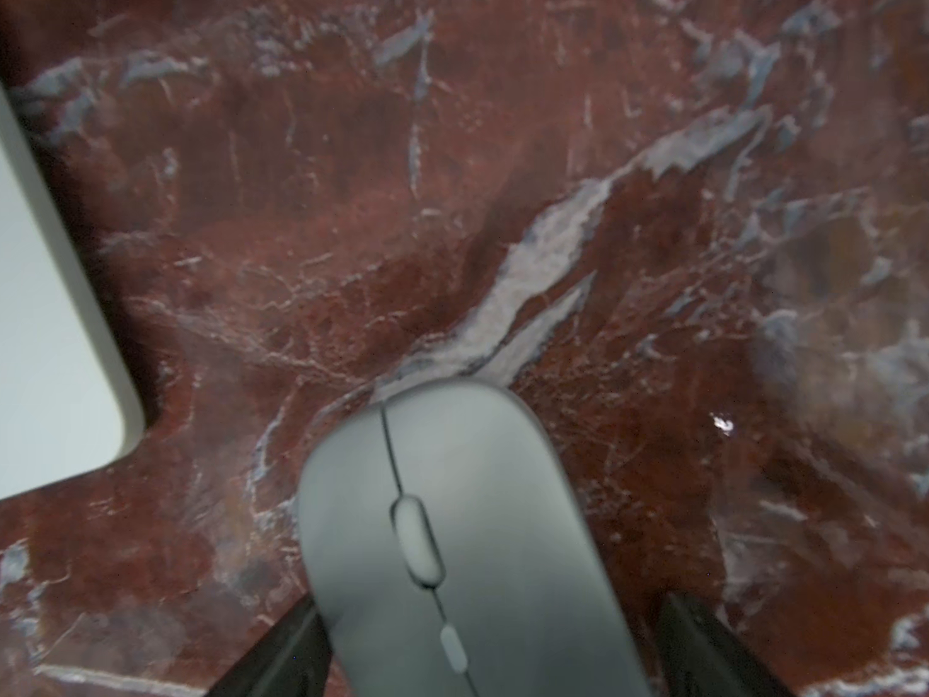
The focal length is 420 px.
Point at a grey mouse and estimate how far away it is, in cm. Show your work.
Pixel: (469, 605)
Opposite edges: (335, 654), (595, 550)
Apparent size = √((595 - 335)² + (654 - 550)²) = 280 px
True size ≈ 5.8 cm
Distance from the camera = focal length · true size / apparent size = 420 · 5.8 / 280 = 8.7 cm
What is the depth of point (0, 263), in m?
0.088
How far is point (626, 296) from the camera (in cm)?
8.4
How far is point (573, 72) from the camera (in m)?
0.077
